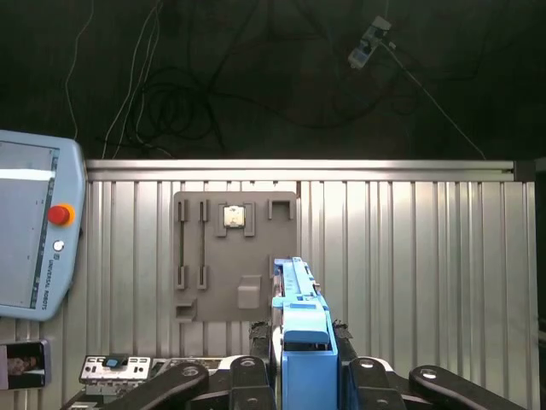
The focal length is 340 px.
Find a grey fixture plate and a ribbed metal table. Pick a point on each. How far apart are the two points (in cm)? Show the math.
Grey fixture plate: pixel (261, 243), depth ≈ 56.7 cm
Ribbed metal table: pixel (409, 256), depth ≈ 58.1 cm
Gap in the image plane ≈ 25.7 cm
Depth gap = 58.1 - 56.7 = 1.4 cm
Straight-line distance = √(gap in the image plane² + depth gap²) = √(25.7² + 1.4²) = 25.7 cm
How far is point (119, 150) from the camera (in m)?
1.404
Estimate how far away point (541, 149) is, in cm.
143.2
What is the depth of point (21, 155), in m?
0.541
